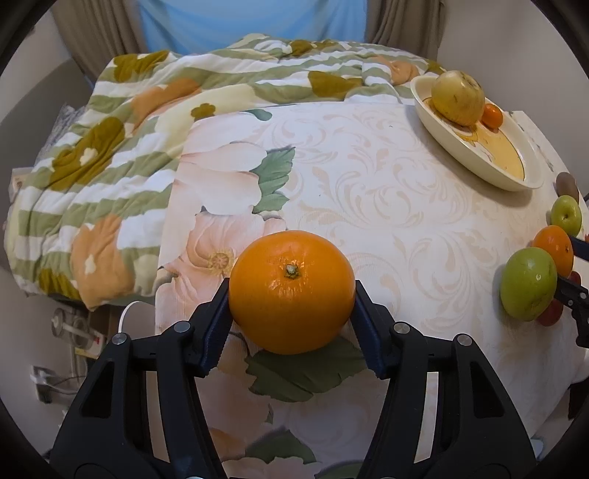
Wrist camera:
distance camera the small orange at (290, 290)
Around 3.2 inches

distance camera the bed quilt at (122, 147)
Around 20.6 inches

distance camera the surface at (332, 133)
Around 7.7 inches

distance camera the surface at (363, 222)
Around 5.8 inches

distance camera the surface at (435, 199)
Around 6.1 inches

distance camera the surface at (458, 238)
Around 5.4 inches

Find the distance between the surface at (310, 273) and the camera.
Around 3.3 inches

